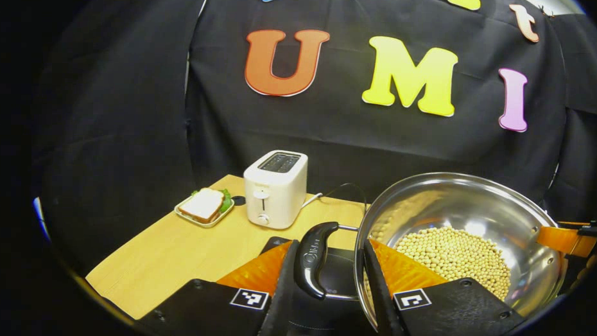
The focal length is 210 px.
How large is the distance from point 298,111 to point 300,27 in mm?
368

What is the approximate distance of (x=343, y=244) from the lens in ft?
1.515

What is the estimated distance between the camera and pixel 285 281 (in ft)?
0.308

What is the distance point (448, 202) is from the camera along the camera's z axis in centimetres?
19.8

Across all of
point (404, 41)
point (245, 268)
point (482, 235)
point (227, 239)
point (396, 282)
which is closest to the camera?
point (396, 282)

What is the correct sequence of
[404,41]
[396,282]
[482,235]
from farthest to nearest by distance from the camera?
[404,41] → [482,235] → [396,282]

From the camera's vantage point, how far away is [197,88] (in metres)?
0.722

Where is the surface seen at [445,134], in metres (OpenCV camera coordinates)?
(0.531, -0.134, 0.601)

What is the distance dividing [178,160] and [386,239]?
2.739 ft

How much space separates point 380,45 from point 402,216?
67.4cm

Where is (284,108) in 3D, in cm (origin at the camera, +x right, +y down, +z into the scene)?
(-5.5, -24.2, 71.1)

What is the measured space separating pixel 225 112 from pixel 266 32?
15.18 inches

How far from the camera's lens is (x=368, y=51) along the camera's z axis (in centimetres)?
57.6

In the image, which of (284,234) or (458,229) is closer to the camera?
(458,229)

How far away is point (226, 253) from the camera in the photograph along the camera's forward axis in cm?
40.3

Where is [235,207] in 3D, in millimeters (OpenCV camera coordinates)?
(-192, 133, 586)

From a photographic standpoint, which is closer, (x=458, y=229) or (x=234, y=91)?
(x=458, y=229)

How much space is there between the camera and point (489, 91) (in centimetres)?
47.4

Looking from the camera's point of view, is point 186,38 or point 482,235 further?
point 186,38

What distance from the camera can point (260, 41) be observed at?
2.057 feet

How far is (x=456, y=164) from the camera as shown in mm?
612

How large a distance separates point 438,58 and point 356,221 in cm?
70.7

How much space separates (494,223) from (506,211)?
0.083 ft
